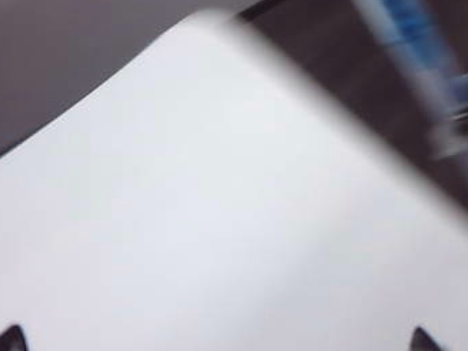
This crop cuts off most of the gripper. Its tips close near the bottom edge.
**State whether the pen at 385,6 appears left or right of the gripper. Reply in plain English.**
Right for the pen at 385,6.

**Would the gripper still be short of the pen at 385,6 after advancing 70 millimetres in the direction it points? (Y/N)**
Y

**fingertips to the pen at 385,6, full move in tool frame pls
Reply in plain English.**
Move 38 millimetres right, 21 millimetres up and 94 millimetres forward.

